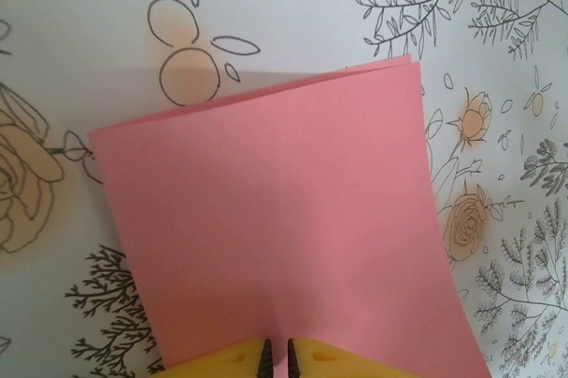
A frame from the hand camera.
Query: Along the hand's own axes, what displacement gets it to the sheet at (288, 238) in cm? Answer in JSON. Use signs: + is right and up and forward.
Result: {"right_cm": 0.2, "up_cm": 2.9, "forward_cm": 0.9}
